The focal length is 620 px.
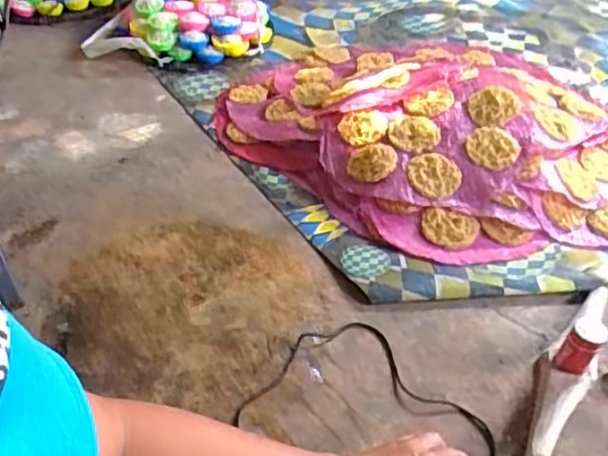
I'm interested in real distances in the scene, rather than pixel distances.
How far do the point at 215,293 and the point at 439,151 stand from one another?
0.41 metres

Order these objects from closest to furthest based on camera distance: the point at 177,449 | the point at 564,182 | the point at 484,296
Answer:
1. the point at 177,449
2. the point at 484,296
3. the point at 564,182

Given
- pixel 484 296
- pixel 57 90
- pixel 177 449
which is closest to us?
pixel 177 449

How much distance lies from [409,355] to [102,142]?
0.66m

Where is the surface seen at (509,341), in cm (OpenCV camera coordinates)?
(25.3, 14.2, 80.5)

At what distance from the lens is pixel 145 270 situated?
84.8 centimetres

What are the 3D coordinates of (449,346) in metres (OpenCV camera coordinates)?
(0.176, 0.146, 0.789)

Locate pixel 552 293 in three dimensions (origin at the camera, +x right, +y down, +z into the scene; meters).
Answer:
(0.328, 0.087, 0.867)

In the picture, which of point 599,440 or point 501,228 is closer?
point 599,440

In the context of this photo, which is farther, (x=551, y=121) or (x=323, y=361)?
(x=551, y=121)

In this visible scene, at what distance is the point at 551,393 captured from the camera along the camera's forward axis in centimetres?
72.6

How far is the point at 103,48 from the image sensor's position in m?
1.25

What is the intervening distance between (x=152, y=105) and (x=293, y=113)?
0.27m

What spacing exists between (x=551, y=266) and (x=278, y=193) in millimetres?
409

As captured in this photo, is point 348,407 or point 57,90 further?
point 57,90

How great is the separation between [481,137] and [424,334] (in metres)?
0.35

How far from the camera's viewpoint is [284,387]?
0.73 meters

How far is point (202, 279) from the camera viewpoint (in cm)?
84.8

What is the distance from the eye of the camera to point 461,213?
932 mm

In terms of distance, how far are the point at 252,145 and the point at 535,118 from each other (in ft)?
1.49

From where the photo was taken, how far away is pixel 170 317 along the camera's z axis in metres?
0.80

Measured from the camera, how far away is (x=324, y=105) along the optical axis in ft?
3.65

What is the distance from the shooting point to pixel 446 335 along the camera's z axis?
0.80 m
